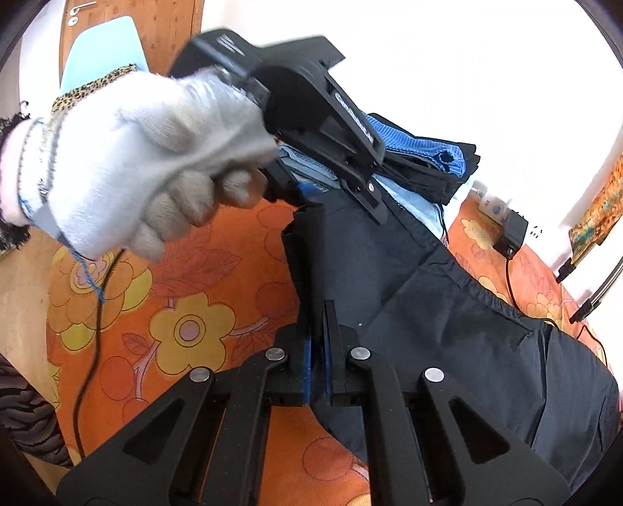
<question>What's the camera depth reading for the pants seen at <428, 311>? Round it.</question>
<answer>17 centimetres</answer>
<question>Give me the direct distance from the spot at pixel <488, 160> to the black adapter seen at <514, 230>. Round it.</question>
<answer>15 centimetres</answer>
<question>So how far away from us is the spot at pixel <225, 267> in this picture? Round it.</question>
<answer>20 centimetres</answer>
